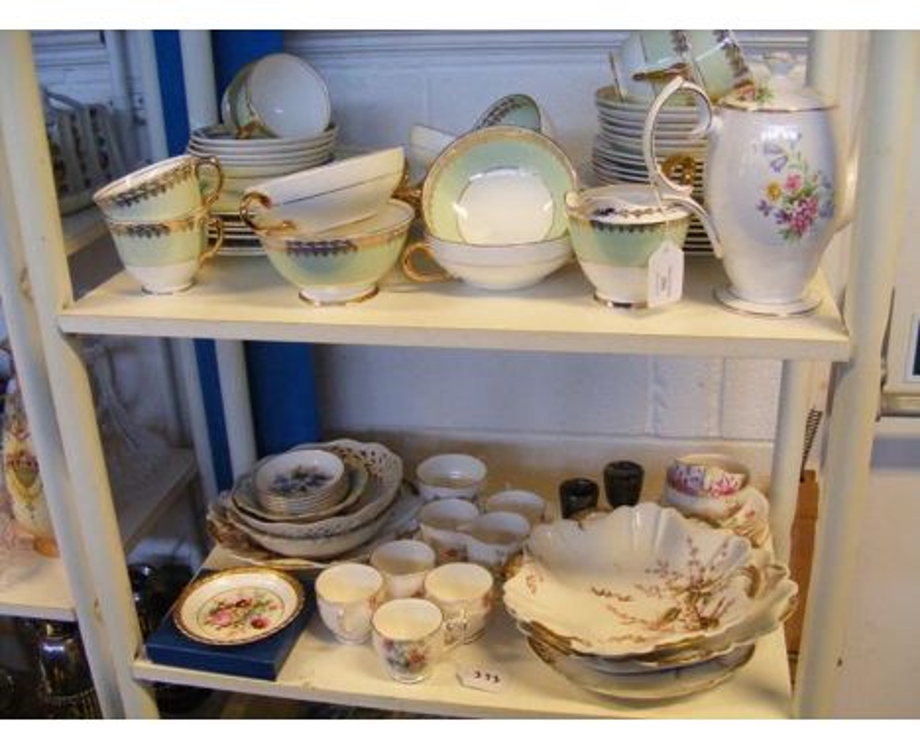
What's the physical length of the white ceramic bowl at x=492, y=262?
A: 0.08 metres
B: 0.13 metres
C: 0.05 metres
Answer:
B
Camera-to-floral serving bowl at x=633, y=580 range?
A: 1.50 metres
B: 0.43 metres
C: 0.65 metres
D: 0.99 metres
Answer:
A
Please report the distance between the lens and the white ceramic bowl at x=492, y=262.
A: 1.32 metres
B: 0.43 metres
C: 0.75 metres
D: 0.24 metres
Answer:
A
